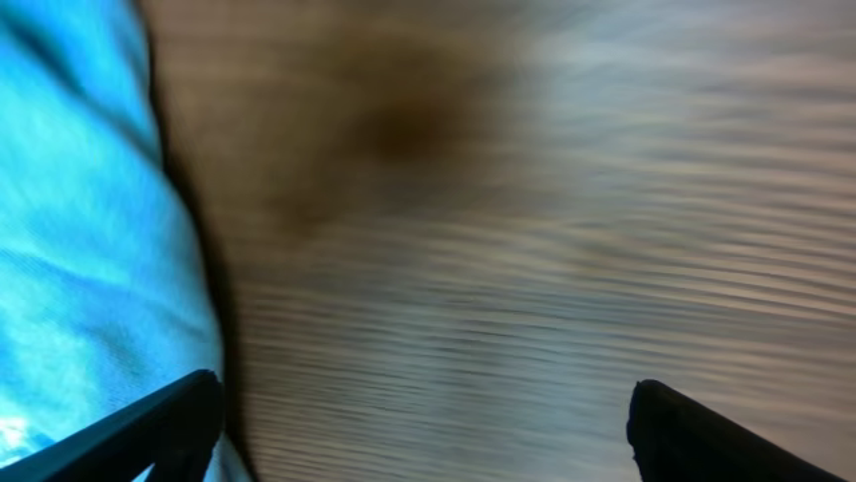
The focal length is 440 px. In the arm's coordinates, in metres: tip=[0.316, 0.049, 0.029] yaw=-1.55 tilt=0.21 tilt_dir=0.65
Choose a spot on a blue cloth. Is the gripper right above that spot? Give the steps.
Blue cloth: pixel (109, 323)
Where the gripper would land: (441, 321)
Error right in the picture ≈ -0.089 m
Error up in the picture ≈ 0.004 m
Picture right, in the arm's axes = (cos(yaw), sin(yaw)) = (cos(-1.55), sin(-1.55)) = (0.021, -1.000)
Picture up, in the arm's axes = (-sin(yaw), cos(yaw)) = (1.000, 0.021)
Move = error right · picture right + error up · picture up = -0.089 · (0.021, -1.000) + 0.004 · (1.000, 0.021) = (0.002, 0.089) m
Target = tip + move = (0.316, 0.049) + (0.002, 0.089) = (0.318, 0.138) m
Length of the move = √(0.002² + 0.089²) = 0.089 m
Lined up (within 0.02 m)? 0.089 ≥ 0.02, so no
